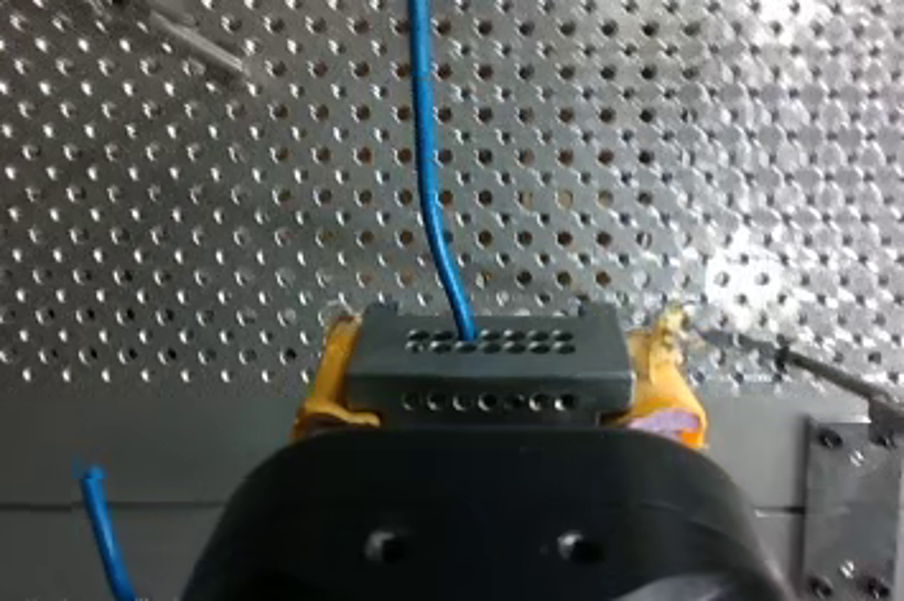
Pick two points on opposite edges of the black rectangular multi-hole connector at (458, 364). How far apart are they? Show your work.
Real span: about 4.1 cm
Opposite edges: (350, 364), (627, 364)
Span in pixels = 627 - 350 = 277 px
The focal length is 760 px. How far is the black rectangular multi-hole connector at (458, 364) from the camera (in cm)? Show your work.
Depth = focal length * real span / span in pixels = 760 * 4.1 / 277 = 11.2 cm
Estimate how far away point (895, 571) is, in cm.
40.3
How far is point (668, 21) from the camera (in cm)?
37.0
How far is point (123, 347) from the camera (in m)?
0.387
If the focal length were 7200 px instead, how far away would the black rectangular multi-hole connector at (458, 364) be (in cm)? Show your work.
Depth = focal length * real span / span in pixels = 7200 * 4.1 / 277 = 106.6 cm
